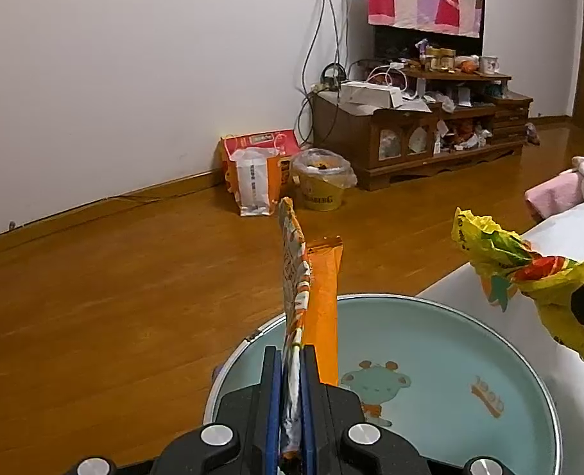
> does the long orange snack wrapper at x=319, y=302 exceed 71 mm in distance from the camera
Return JSON.
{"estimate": true}
> does the spot at x=497, y=246 exceed 280 mm in distance from the camera
Return JSON.
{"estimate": false}
> does the spot at x=319, y=471 exceed 130 mm in distance from the camera
Return JSON.
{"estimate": false}
> does the pale blue basin at x=448, y=352 exceed 200 mm in distance from the camera
Return JSON.
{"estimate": true}
> does the spot at x=504, y=184 exceed 4500 mm in distance from the camera
Return JSON.
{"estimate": false}
